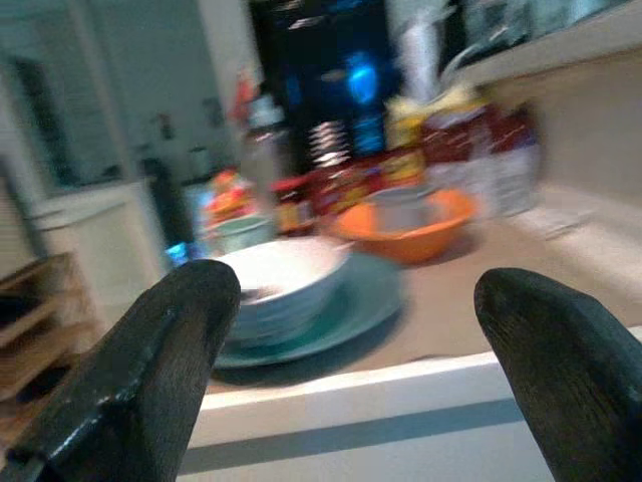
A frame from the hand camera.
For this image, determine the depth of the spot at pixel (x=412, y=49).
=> approx. 76.9 centimetres
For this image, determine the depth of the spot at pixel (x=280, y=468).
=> approx. 32.2 centimetres
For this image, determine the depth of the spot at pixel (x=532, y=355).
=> approx. 8.0 centimetres
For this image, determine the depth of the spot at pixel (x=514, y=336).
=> approx. 8.7 centimetres
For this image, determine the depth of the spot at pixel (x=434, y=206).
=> approx. 49.7 centimetres
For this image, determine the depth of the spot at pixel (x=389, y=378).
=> approx. 28.7 centimetres
